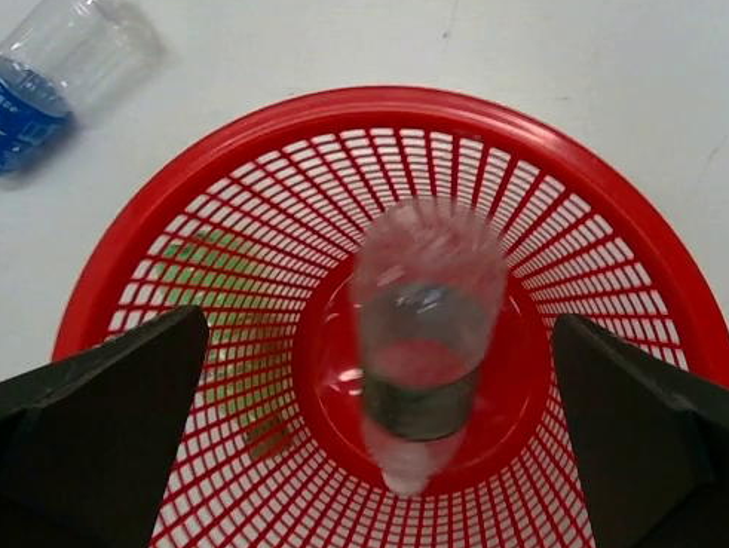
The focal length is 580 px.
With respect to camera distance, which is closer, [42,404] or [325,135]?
[42,404]

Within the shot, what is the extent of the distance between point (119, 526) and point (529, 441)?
0.321 metres

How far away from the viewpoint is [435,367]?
0.292 m

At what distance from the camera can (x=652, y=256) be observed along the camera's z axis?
8.61 inches

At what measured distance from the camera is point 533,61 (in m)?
0.411

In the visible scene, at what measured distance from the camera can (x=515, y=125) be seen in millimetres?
226

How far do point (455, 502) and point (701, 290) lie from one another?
0.243 metres

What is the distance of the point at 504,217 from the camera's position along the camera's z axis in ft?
0.970

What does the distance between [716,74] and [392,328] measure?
0.991ft

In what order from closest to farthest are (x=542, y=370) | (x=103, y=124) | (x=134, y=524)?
1. (x=134, y=524)
2. (x=542, y=370)
3. (x=103, y=124)

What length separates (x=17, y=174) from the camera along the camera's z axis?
1.595 ft

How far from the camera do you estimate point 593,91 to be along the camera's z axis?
1.322ft

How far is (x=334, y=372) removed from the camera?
42.0 centimetres

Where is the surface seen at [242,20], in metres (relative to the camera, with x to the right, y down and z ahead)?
(-0.094, -0.198, 0.453)

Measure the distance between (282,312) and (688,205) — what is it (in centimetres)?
28.8

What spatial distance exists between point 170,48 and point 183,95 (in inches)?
1.59

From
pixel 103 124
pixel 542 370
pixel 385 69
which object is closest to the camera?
pixel 542 370

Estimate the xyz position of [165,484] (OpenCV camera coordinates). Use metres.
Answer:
(-0.044, 0.046, 0.131)

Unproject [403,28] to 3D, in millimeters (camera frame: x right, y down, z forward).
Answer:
(29, -184, 430)

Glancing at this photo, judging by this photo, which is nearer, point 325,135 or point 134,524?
point 134,524

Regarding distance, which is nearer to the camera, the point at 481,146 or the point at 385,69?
the point at 481,146

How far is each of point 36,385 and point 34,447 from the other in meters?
0.014

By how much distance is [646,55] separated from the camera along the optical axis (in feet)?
1.302
